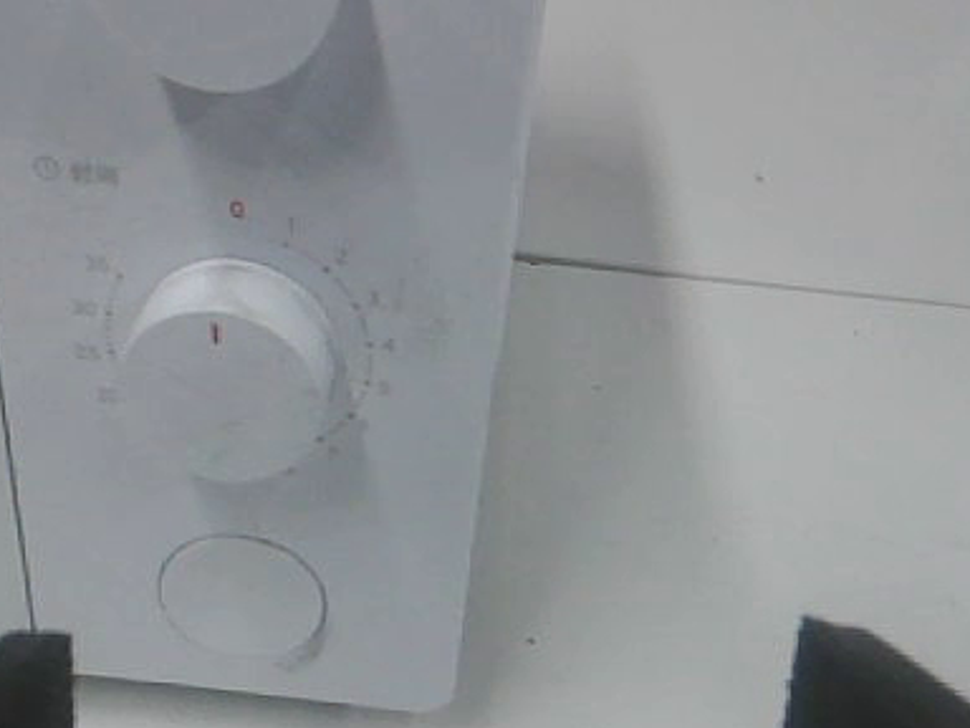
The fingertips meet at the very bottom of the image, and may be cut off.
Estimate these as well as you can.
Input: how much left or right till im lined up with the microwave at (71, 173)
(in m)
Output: Around 0.06m to the left.
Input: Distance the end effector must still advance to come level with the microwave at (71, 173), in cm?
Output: Close to 12cm.
